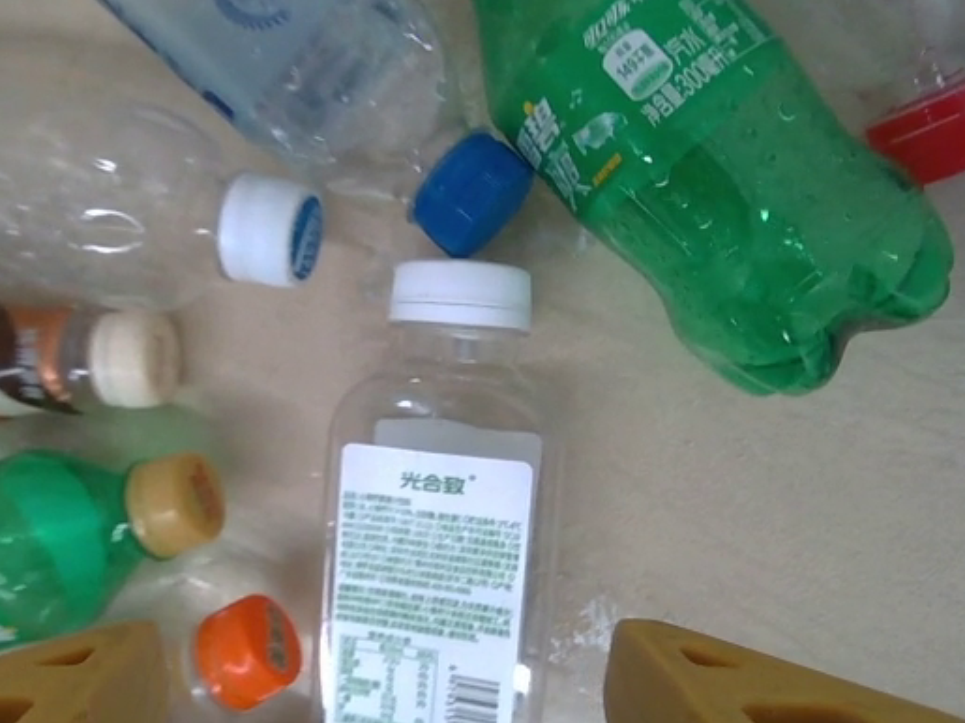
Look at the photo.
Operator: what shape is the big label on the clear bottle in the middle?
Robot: rectangular
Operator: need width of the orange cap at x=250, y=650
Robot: 3.1 cm
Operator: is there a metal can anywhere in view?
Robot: no, none visible
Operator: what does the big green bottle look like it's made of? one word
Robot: plastic
